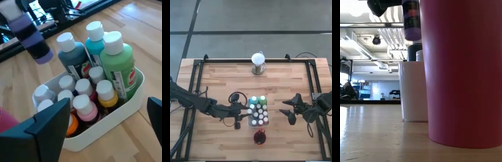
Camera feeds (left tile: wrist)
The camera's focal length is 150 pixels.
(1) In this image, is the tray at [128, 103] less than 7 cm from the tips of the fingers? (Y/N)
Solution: N.
